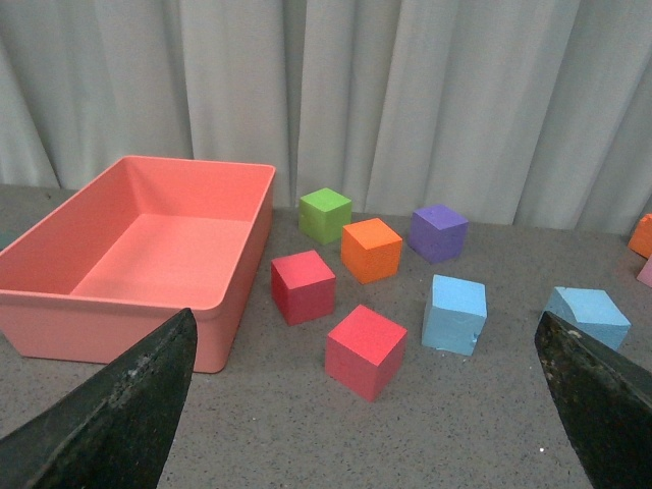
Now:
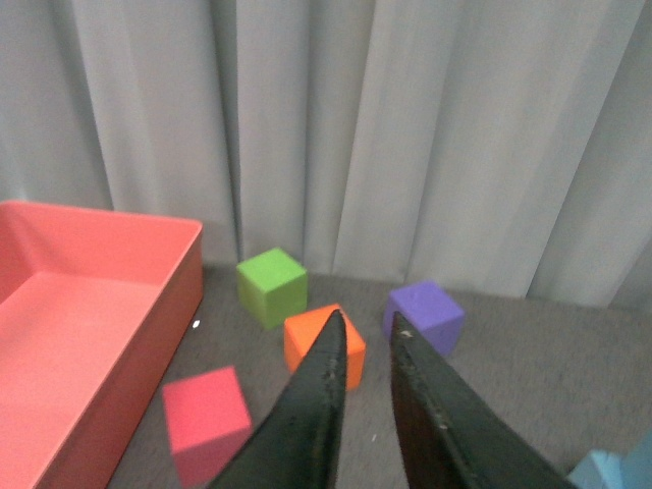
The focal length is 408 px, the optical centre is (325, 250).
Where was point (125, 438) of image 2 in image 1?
[243, 301]
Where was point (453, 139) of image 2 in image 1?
[455, 99]
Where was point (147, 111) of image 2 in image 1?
[233, 85]
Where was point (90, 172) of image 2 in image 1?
[181, 135]
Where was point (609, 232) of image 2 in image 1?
[570, 167]
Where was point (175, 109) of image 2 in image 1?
[254, 82]
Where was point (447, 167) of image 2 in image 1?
[451, 121]
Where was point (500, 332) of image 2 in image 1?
[494, 244]
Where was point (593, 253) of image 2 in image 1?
[559, 184]
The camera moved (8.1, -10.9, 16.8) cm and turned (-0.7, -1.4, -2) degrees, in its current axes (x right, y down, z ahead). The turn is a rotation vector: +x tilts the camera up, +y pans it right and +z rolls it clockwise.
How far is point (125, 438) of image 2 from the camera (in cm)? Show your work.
Same point in image 1: (243, 301)
Lens distortion: small
Corrected for the turn = (243, 301) rotated by (0.7, 1.4, 2) degrees = (252, 293)
Shift in y = 293 - 438 = -145 px
Pixels from centre = 293 - 250 = 43 px
Depth = (focal length * move down - pixels from centre * move ahead) / shift = (408 * (-10.9) - 43 * 16.8) / (-145) = (-4447.2 - 722.4) / (-145) = -5169.6 / (-145) = 35.7 cm
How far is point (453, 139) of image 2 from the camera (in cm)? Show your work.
Same point in image 1: (455, 99)
Lens distortion: small
Corrected for the turn = (455, 99) rotated by (0.7, 1.4, 2) degrees = (472, 97)
Shift in y = 97 - 139 = -42 px
Pixels from centre = 97 - 250 = -153 px
Depth = (focal length * move down - pixels from centre * move ahead) / shift = (408 * (-10.9) - (-153) * 16.8) / (-42) = (-4447.2 - (-2570.4)) / (-42) = -1876.8 / (-42) = 44.7 cm
